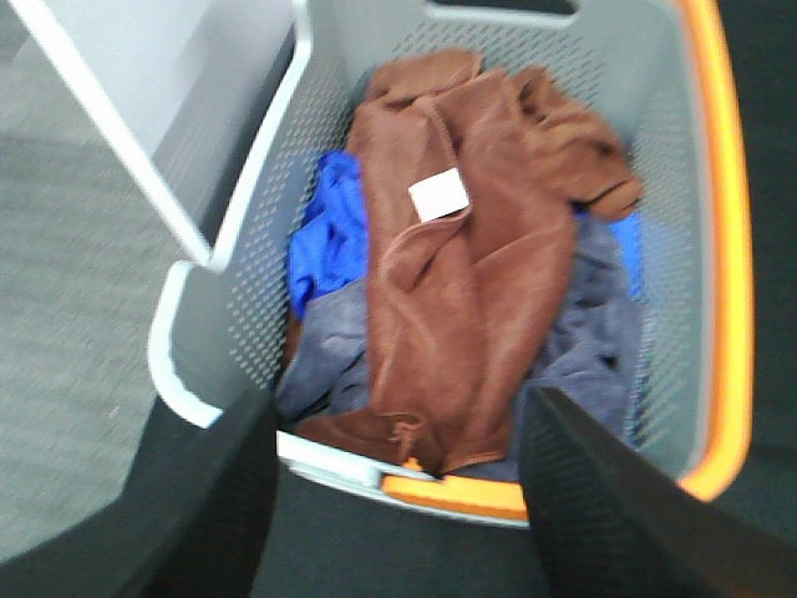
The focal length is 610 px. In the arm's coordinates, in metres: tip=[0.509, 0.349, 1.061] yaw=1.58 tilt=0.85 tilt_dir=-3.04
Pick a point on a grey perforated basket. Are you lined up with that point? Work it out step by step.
Grey perforated basket: pixel (618, 55)
Spot straight below the gripper: (434, 550)
Offset right in the image: about 0.150 m
Offset up in the image: about 0.341 m
Image right, in the arm's axes = (cos(yaw), sin(yaw)) = (cos(1.58), sin(1.58)) = (-0.009, 1.000)
Image up, in the arm's axes = (-sin(yaw), cos(yaw)) = (-1.000, -0.009)
Move = offset right * image right + offset up * image up = 0.150 * (-0.009, 1.000) + 0.341 * (-1.000, -0.009) = (-0.342, 0.147) m
Goal = tip + move = (0.509, 0.349) + (-0.342, 0.147) = (0.167, 0.496) m
Length of the move = sqrt((-0.342)^2 + 0.147^2) = 0.372 m
Lined up (within 0.02 m)? 0.372 >= 0.02, so no
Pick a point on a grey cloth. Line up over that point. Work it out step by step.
Grey cloth: pixel (588, 358)
Spot straight below the gripper: (434, 550)
Offset right in the image: about 0.097 m
Offset up in the image: about 0.101 m
Image right, in the arm's axes = (cos(yaw), sin(yaw)) = (cos(1.58), sin(1.58)) = (-0.009, 1.000)
Image up, in the arm's axes = (-sin(yaw), cos(yaw)) = (-1.000, -0.009)
Move = offset right * image right + offset up * image up = 0.097 * (-0.009, 1.000) + 0.101 * (-1.000, -0.009) = (-0.102, 0.096) m
Goal = tip + move = (0.509, 0.349) + (-0.102, 0.096) = (0.407, 0.445) m
Length of the move = sqrt((-0.102)^2 + 0.096^2) = 0.140 m
Lined up before the move (within 0.02 m)? 0.140 >= 0.02, so no
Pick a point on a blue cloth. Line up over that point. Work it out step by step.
Blue cloth: pixel (328, 249)
Spot straight below the gripper: (434, 550)
Offset right in the image: about -0.071 m
Offset up in the image: about 0.194 m
Image right, in the arm's axes = (cos(yaw), sin(yaw)) = (cos(1.58), sin(1.58)) = (-0.009, 1.000)
Image up, in the arm's axes = (-sin(yaw), cos(yaw)) = (-1.000, -0.009)
Move = offset right * image right + offset up * image up = -0.071 * (-0.009, 1.000) + 0.194 * (-1.000, -0.009) = (-0.193, -0.073) m
Goal = tip + move = (0.509, 0.349) + (-0.193, -0.073) = (0.316, 0.276) m
Length of the move = sqrt((-0.193)^2 + (-0.073)^2) = 0.206 m
Lined up before the move (within 0.02 m)? 0.206 >= 0.02, so no
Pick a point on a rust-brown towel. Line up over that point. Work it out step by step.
Rust-brown towel: pixel (466, 285)
Spot straight below the gripper: (434, 550)
Offset right in the image: about 0.025 m
Offset up in the image: about 0.149 m
Image right, in the arm's axes = (cos(yaw), sin(yaw)) = (cos(1.58), sin(1.58)) = (-0.009, 1.000)
Image up, in the arm's axes = (-sin(yaw), cos(yaw)) = (-1.000, -0.009)
Move = offset right * image right + offset up * image up = 0.025 * (-0.009, 1.000) + 0.149 * (-1.000, -0.009) = (-0.149, 0.024) m
Goal = tip + move = (0.509, 0.349) + (-0.149, 0.024) = (0.360, 0.373) m
Length of the move = sqrt((-0.149)^2 + 0.024^2) = 0.151 m
Lined up before the move (within 0.02 m)? 0.151 >= 0.02, so no
